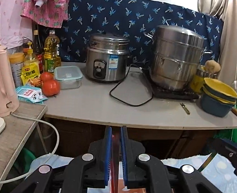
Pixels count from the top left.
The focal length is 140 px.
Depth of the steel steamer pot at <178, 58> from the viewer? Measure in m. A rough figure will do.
0.63m.
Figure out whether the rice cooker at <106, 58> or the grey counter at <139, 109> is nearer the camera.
The grey counter.
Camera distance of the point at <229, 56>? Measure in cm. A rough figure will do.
78cm.
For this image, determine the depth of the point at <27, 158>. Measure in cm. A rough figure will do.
54cm.
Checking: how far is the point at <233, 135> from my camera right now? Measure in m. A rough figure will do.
0.69m.
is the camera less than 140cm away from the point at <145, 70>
Yes.
